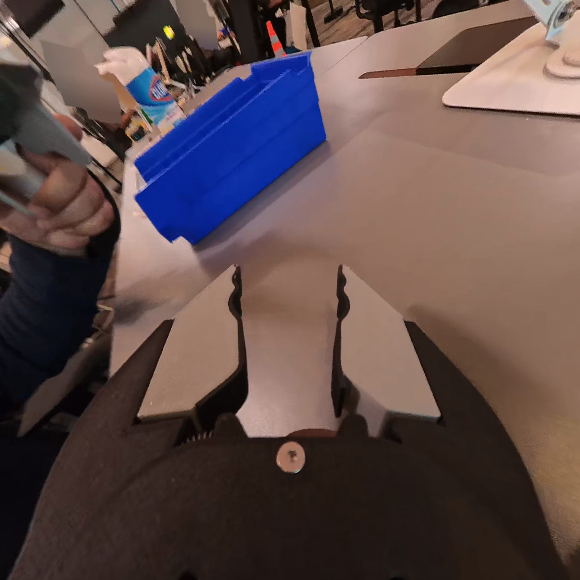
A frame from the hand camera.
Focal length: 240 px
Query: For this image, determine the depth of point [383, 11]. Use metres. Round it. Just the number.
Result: 2.01
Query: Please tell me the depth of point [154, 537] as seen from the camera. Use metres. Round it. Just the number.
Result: 0.04
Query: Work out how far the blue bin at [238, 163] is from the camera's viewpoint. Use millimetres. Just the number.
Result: 331
